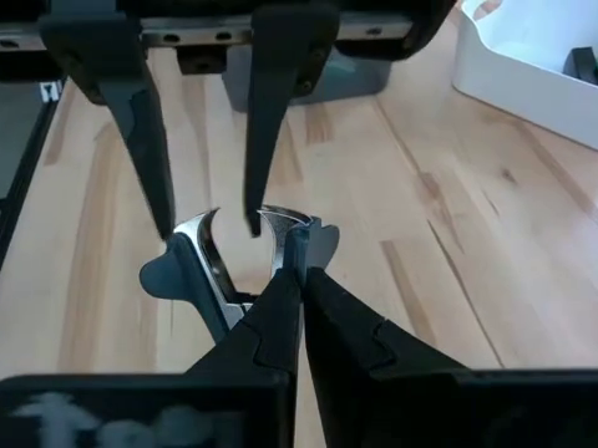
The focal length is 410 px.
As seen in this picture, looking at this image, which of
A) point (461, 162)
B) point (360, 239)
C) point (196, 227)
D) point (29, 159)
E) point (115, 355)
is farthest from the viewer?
point (29, 159)

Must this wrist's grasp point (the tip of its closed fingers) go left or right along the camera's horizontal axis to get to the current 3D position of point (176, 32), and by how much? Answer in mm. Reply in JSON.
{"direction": "left", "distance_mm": 42}

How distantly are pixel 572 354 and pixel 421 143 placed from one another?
0.211 meters

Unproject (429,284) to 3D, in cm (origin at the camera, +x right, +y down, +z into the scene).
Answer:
(9.3, 4.4, 30.1)

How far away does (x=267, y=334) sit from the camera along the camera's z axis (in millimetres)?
70

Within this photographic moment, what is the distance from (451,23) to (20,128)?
201.8cm

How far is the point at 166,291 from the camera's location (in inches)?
5.88

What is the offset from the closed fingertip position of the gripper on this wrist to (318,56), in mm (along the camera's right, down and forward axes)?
(3, -73, 23)

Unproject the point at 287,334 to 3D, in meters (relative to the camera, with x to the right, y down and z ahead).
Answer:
(-0.002, 0.019, 0.071)

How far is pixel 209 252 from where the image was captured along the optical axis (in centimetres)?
13.9

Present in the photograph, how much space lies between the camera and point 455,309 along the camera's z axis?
0.287m

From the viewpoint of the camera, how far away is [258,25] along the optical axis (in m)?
0.120

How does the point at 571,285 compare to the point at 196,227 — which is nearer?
the point at 196,227

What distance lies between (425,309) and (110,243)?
0.846ft

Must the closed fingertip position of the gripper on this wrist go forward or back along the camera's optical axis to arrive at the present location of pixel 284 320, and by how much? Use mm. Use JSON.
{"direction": "back", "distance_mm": 34}

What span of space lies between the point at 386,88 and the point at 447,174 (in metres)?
0.139

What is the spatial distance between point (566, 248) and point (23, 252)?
0.440 meters

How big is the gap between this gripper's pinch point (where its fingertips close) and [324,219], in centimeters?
23.6

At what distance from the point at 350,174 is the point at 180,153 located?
0.567ft

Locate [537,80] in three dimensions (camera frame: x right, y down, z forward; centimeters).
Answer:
(21.0, -12.7, 37.1)

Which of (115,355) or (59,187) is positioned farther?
(59,187)

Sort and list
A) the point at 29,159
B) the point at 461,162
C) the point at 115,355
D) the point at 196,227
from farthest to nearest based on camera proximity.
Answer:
the point at 29,159 → the point at 461,162 → the point at 115,355 → the point at 196,227

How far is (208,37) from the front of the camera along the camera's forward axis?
129 mm

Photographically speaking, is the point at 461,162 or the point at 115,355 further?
the point at 461,162

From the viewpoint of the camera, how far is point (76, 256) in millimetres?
332

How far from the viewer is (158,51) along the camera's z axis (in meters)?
0.543

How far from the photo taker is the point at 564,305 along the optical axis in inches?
11.25
